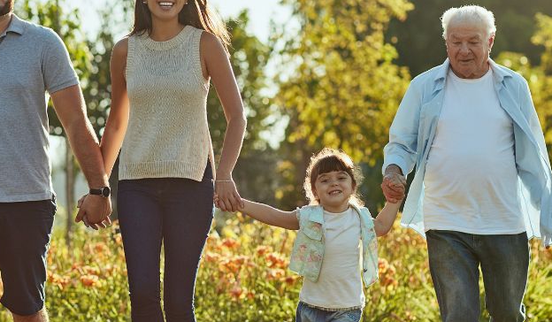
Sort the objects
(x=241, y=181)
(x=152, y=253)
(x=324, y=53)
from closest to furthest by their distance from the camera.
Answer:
(x=152, y=253) → (x=324, y=53) → (x=241, y=181)

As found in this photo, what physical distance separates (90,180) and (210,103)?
1978 centimetres

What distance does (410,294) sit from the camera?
1618 cm

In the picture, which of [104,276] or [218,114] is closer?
[104,276]

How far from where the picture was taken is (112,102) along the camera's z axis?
32.3ft

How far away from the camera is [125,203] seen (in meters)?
9.36

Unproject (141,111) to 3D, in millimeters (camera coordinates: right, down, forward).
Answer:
(-551, -204, 9443)

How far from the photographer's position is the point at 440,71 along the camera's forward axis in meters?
9.94

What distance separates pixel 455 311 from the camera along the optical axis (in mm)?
9675

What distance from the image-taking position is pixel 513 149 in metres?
9.87

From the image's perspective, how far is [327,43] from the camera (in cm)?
3801

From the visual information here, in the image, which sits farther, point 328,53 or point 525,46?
point 525,46

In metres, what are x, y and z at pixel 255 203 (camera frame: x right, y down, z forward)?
(-0.09, 0.18, 9.72)

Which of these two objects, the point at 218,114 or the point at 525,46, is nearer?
the point at 218,114

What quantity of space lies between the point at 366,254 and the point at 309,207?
1.17ft

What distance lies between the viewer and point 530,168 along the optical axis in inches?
384

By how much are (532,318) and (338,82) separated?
76.7 ft

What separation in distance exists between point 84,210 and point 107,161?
0.50 metres

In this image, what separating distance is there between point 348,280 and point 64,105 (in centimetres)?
138

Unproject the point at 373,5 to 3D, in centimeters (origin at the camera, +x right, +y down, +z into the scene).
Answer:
(170, -269, 4011)

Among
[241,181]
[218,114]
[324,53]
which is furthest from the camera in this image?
[241,181]

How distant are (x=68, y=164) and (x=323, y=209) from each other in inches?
802

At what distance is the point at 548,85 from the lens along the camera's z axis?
55265mm
